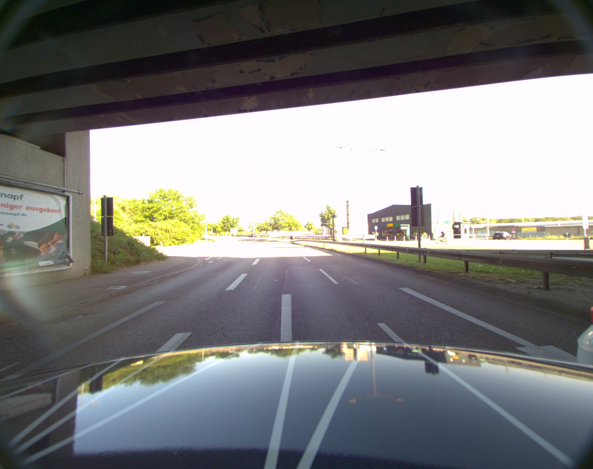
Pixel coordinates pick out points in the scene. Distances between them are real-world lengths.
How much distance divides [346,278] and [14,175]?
1105 centimetres

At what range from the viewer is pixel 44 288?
22.5ft

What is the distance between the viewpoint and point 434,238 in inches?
1607

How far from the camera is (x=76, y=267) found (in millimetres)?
7944

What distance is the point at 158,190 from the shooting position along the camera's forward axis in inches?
2243

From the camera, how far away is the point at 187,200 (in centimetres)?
5831

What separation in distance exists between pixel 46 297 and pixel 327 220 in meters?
52.0

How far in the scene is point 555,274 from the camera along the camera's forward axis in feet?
13.7

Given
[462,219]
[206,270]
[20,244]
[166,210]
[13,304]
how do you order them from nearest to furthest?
[13,304] → [20,244] → [206,270] → [462,219] → [166,210]

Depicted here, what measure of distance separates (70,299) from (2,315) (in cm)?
114

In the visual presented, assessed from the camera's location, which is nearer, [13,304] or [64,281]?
[13,304]

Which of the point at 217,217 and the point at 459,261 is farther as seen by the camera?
the point at 217,217

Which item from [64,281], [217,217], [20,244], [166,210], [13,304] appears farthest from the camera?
[217,217]

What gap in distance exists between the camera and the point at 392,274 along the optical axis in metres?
8.40

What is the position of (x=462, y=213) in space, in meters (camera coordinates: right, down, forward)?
(35.74, -5.07, 45.11)

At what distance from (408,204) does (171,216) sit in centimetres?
5802

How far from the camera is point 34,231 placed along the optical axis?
21.7ft

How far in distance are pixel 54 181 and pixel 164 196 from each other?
2252 inches

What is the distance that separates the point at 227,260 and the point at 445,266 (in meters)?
13.7

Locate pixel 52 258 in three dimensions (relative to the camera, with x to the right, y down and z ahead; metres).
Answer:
(-8.25, 0.74, 7.02)

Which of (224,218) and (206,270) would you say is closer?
(206,270)

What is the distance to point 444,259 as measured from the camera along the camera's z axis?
23.3ft

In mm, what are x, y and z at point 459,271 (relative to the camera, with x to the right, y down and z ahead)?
(5867, 1264, 7546)
